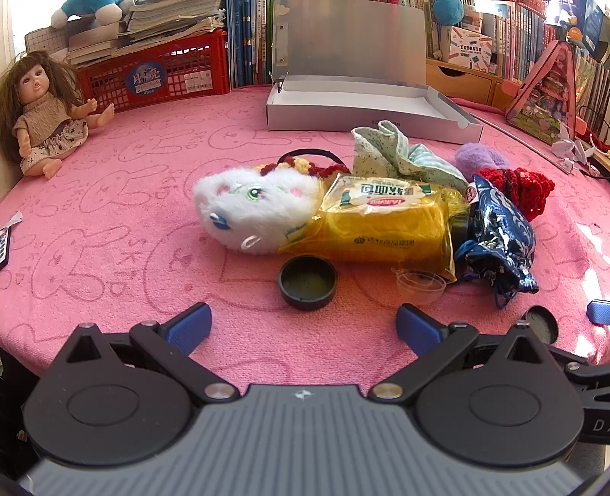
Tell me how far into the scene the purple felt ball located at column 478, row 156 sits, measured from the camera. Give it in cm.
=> 23.9 cm
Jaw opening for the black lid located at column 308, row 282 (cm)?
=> 3.4 cm
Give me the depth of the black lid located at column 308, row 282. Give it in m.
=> 0.164 m
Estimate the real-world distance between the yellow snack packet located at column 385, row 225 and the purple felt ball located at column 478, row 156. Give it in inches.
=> 7.0 in
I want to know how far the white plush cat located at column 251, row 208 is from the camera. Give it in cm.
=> 16.4 cm
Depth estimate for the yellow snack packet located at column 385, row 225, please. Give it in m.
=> 0.148 m
